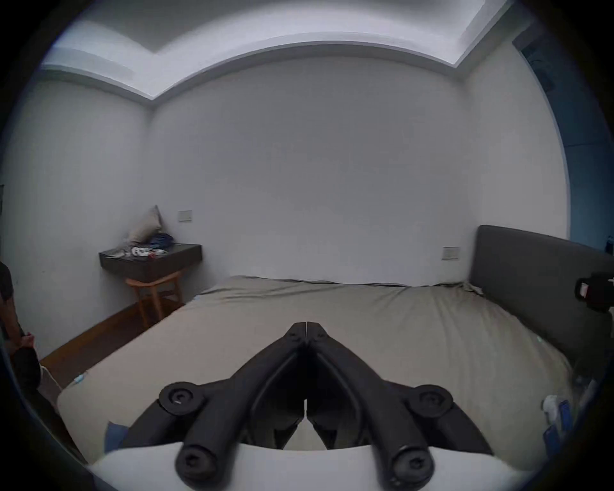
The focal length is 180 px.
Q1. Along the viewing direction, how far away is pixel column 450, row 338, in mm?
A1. about 572 mm

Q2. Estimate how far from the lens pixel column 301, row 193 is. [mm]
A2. about 1182 mm

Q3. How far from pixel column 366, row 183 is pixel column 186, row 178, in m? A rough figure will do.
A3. about 1.44 m

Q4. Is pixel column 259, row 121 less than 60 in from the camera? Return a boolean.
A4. true

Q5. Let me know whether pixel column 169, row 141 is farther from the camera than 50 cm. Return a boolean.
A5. true

